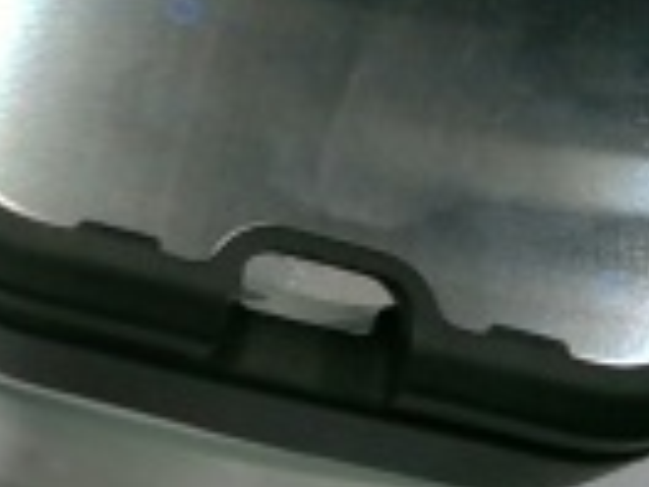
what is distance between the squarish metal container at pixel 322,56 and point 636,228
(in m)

0.026 m

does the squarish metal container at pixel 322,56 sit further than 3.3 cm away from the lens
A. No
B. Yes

B. Yes

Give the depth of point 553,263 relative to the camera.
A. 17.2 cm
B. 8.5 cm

B. 8.5 cm

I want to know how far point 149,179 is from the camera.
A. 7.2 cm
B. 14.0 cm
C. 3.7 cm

A. 7.2 cm

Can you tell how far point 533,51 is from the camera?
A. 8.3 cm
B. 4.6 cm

A. 8.3 cm

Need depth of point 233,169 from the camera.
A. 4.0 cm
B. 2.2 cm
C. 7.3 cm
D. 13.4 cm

C. 7.3 cm

